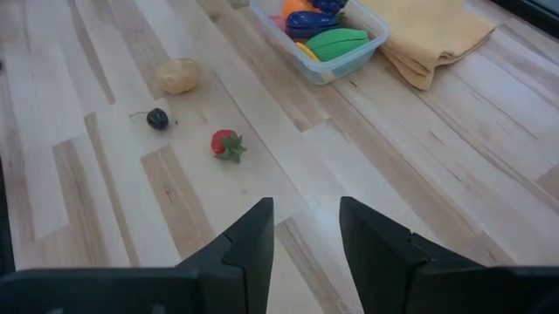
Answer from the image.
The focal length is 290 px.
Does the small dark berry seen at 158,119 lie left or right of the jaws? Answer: Left
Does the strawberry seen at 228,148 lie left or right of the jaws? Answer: Left
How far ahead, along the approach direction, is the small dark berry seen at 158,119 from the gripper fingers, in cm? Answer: Around 23.5 cm
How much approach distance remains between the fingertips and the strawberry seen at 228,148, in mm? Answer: Around 197 mm
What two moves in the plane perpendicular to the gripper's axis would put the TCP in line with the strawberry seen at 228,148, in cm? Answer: 6.7 cm left / 4.2 cm down
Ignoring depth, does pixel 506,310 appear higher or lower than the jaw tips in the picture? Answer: Lower
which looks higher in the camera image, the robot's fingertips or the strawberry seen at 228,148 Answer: The strawberry seen at 228,148
